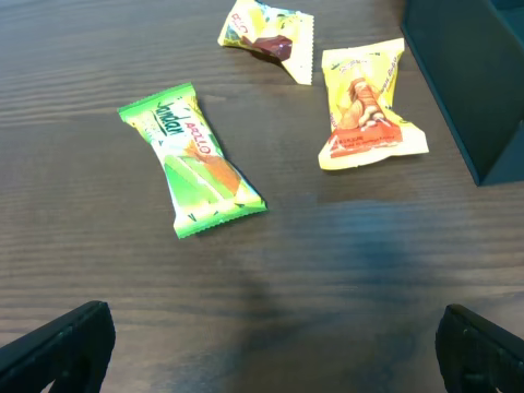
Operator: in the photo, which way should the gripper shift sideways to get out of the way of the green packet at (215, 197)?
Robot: right
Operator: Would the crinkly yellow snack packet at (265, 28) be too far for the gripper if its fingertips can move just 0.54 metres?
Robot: no
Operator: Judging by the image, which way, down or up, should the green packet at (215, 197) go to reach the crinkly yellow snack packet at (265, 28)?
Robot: up
